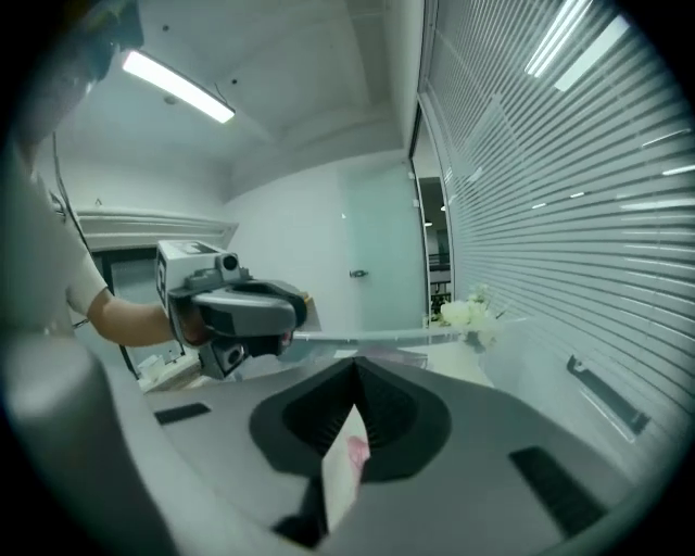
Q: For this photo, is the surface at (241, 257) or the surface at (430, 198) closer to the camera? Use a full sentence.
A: From the camera's viewpoint, the closer of the surface at (241, 257) and the surface at (430, 198) is the surface at (430, 198).
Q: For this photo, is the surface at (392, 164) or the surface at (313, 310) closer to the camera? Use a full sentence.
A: From the camera's viewpoint, the closer of the surface at (392, 164) and the surface at (313, 310) is the surface at (392, 164).
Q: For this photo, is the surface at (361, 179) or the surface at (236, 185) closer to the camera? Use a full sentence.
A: From the camera's viewpoint, the closer of the surface at (361, 179) and the surface at (236, 185) is the surface at (361, 179).
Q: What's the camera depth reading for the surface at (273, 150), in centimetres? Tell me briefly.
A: The depth of the surface at (273, 150) is 210 centimeters.
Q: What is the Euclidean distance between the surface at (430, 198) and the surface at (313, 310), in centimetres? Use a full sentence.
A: The 3D distance between the surface at (430, 198) and the surface at (313, 310) comes to 219 centimeters.
